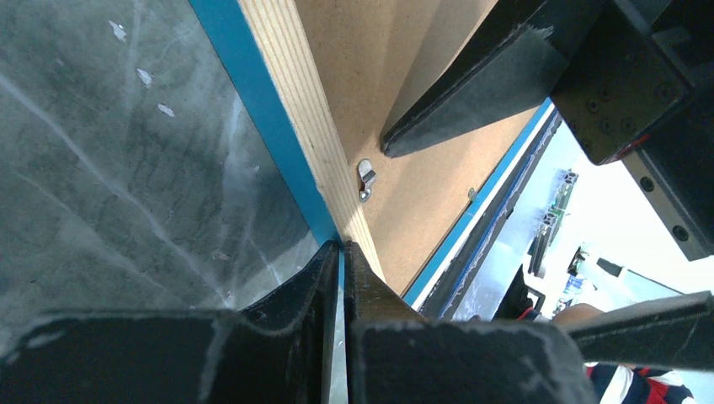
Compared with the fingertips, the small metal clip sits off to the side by 0.011 m to the right.
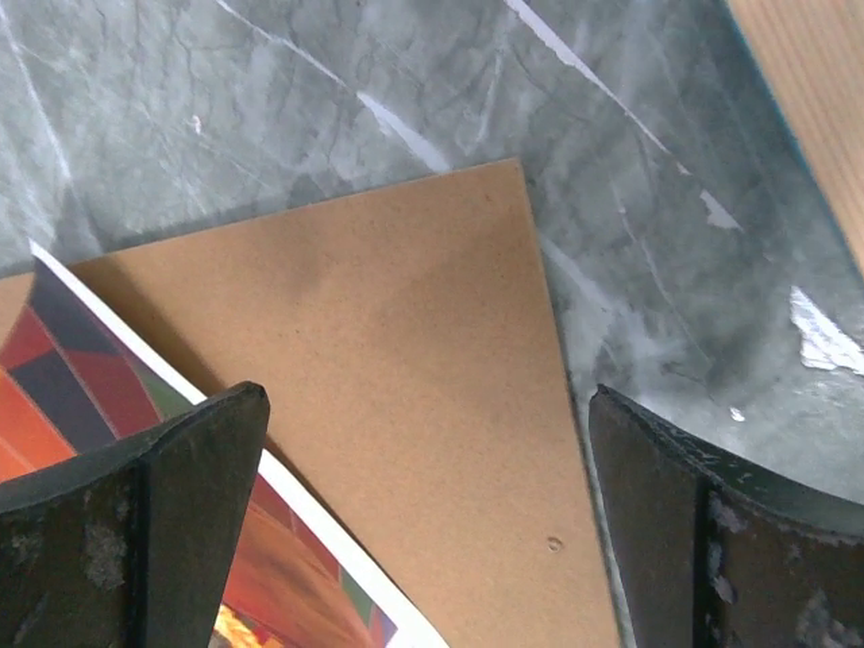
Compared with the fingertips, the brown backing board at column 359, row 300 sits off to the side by 0.020 m to the left.
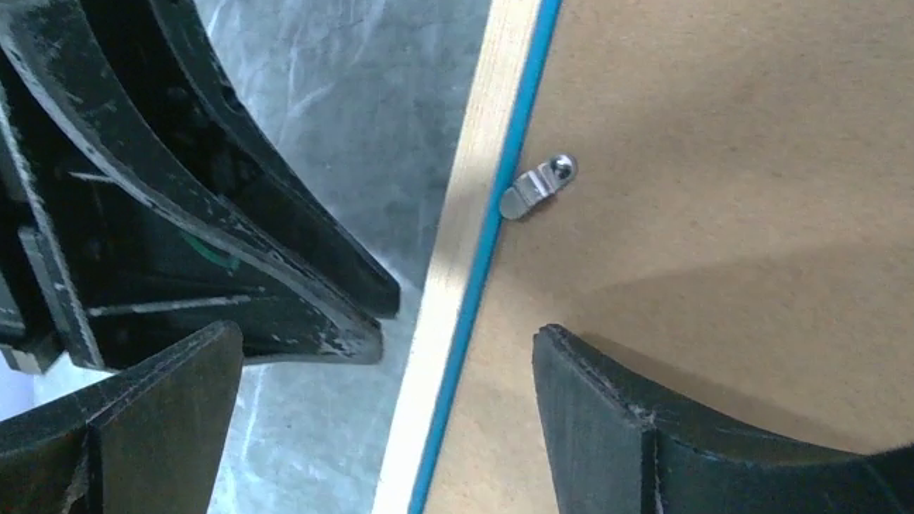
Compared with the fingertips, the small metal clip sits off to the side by 0.041 m to the right.
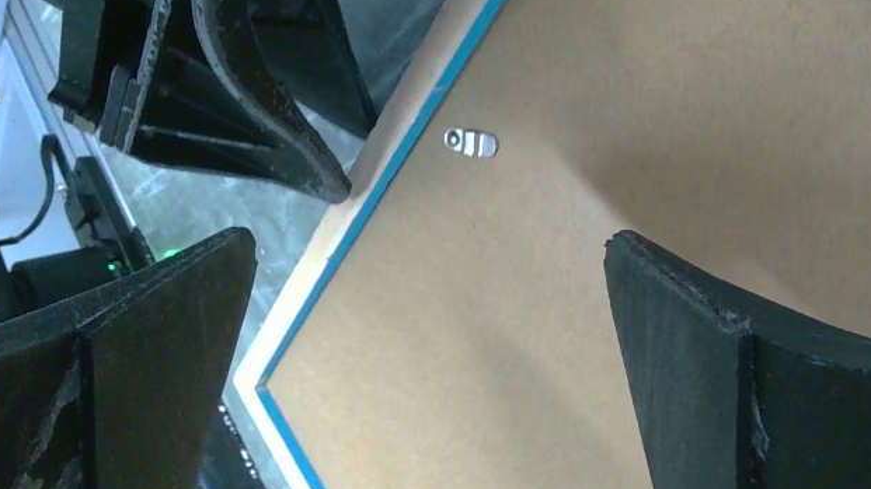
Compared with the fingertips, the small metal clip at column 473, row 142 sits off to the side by 0.013 m to the right.
